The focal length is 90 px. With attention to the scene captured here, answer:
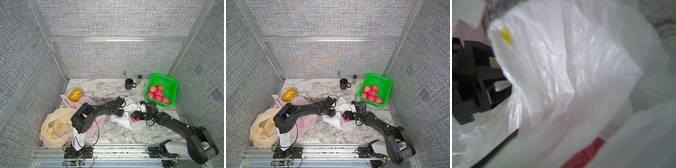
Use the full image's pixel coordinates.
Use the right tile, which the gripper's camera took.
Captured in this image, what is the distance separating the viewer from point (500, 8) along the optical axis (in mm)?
270

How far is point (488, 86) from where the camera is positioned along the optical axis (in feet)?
0.405

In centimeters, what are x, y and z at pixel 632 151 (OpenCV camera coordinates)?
(4.9, 4.4, 6.5)

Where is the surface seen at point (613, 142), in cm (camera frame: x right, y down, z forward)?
(4.6, 5.0, 8.6)

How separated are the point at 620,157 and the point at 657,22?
13.4 cm

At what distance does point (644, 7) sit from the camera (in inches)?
3.98

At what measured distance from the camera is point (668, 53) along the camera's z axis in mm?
92

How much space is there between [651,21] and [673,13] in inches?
0.72

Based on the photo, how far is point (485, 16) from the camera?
0.316 metres

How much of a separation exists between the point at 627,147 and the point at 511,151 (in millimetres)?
94

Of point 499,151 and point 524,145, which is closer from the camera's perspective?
point 499,151

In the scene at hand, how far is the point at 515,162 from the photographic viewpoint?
0.084 m

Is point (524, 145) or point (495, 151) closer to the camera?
point (495, 151)

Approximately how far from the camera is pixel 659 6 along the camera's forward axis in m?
0.096

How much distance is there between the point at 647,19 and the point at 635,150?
125mm

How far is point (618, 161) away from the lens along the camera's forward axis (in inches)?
3.16
